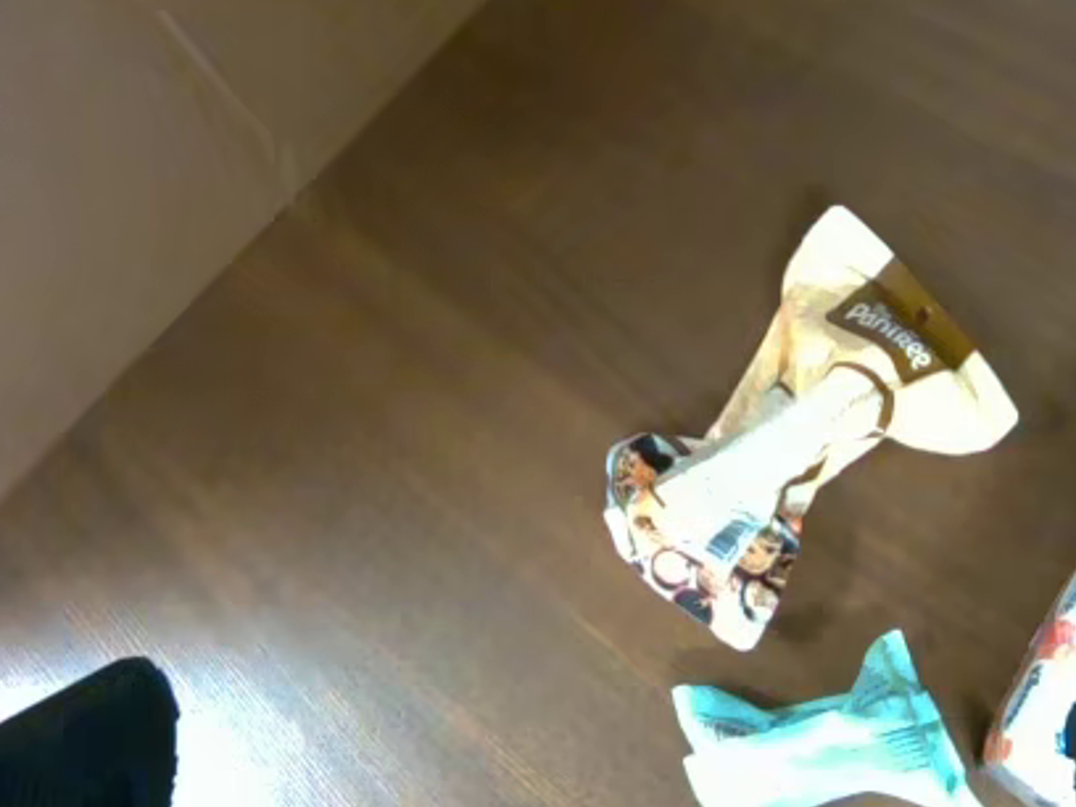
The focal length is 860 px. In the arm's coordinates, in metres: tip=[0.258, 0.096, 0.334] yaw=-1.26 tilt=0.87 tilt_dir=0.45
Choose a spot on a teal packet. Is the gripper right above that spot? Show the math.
Teal packet: at (861, 742)
Where the gripper would land: (760, 756)
Offset right in the image ~ 0.043 m
Offset up in the image ~ 0.006 m
Image right, in the arm's axes = (cos(yaw), sin(yaw)) = (cos(-1.26), sin(-1.26)) = (0.306, -0.952)
Image up, in the arm's axes = (-sin(yaw), cos(yaw)) = (0.952, 0.306)
Move = offset right * image right + offset up * image up = 0.043 * (0.306, -0.952) + 0.006 * (0.952, 0.306) = (0.019, -0.039) m
New position = tip + move = (0.258, 0.096) + (0.019, -0.039) = (0.277, 0.057) m
Distance to move = sqrt(0.019**2 + (-0.039)**2) = 0.043 m
Lined up (within 0.02 m)? 0.043 >= 0.02, so no
